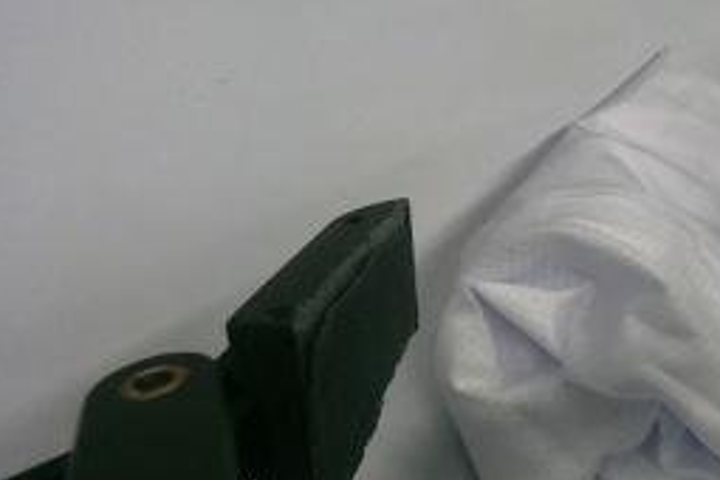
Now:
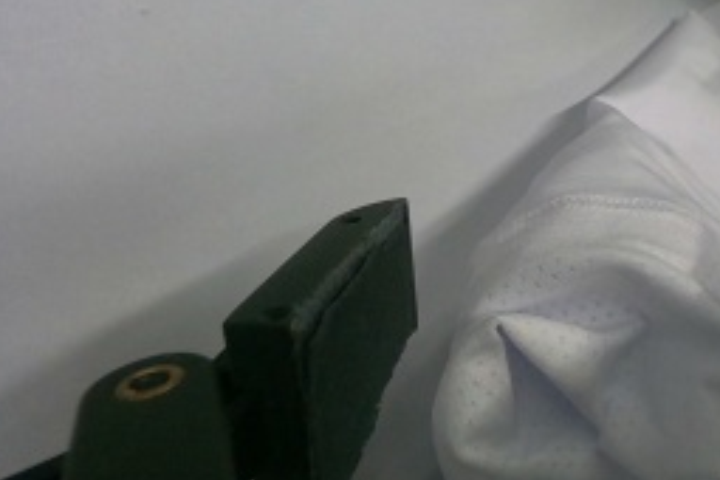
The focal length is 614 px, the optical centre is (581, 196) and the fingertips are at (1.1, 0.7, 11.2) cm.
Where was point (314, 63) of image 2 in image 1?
[345, 111]
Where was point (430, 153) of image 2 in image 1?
[436, 176]
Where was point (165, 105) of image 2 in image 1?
[236, 151]
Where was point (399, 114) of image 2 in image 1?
[410, 146]
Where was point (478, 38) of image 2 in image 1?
[479, 79]
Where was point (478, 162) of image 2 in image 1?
[476, 181]
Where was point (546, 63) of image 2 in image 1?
[538, 95]
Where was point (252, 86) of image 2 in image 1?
[299, 132]
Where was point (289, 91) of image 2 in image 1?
[326, 134]
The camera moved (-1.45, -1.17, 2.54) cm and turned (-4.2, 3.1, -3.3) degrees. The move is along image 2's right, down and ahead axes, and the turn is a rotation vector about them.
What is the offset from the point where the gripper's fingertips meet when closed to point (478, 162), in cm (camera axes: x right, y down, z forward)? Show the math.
Same point in image 1: (476, 181)
Lens distortion: small
Without the rotation = (476, 181) rotated by (4.2, -3.1, 3.3) degrees = (443, 128)
Parallax in x = 443 − 478 = -35 px
Pixels from centre = 443 − 581 = -138 px
Depth = (focal length × move right − pixels from centre × move ahead) ÷ parallax = (614 × (-1.45) − (-138) × 2.54) ÷ (-35) = (-890.3 − (-350.52)) ÷ (-35) = -539.78 ÷ (-35) = 15.4 cm
Right of the camera = (x − centre x) × depth ÷ focal length = (478 − 581) × 15.4 ÷ 614 = -2.6 cm
Down from the camera = (y − centre y) × depth ÷ focal length = (162 − 196) × 15.4 ÷ 614 = -0.9 cm
Offset = (right, down, depth) − fingertips = (-2.6, -0.9, 15.4) − (1.1, 0.7, 11.2) = (-3.7, -1.6, 4.2) cm
Between the fingers? no
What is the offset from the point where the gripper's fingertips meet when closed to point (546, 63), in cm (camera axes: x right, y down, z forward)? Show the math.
Same point in image 1: (538, 95)
Lens distortion: small
Without the rotation = (538, 95) rotated by (4.2, -3.1, 3.3) degrees = (511, 44)
Parallax in x = 511 − 546 = -35 px
Pixels from centre = 511 − 581 = -70 px
Depth = (focal length × move right − pixels from centre × move ahead) ÷ parallax = (614 × (-1.45) − (-70) × 2.54) ÷ (-35) = (-890.3 − (-177.8)) ÷ (-35) = -712.5 ÷ (-35) = 20.4 cm
Right of the camera = (x − centre x) × depth ÷ focal length = (546 − 581) × 20.4 ÷ 614 = -1.2 cm
Down from the camera = (y − centre y) × depth ÷ focal length = (63 − 196) × 20.4 ÷ 614 = -4.4 cm
Offset = (right, down, depth) − fingertips = (-1.2, -4.4, 20.4) − (1.1, 0.7, 11.2) = (-2.3, -5.1, 9.2) cm
Between the fingers? no
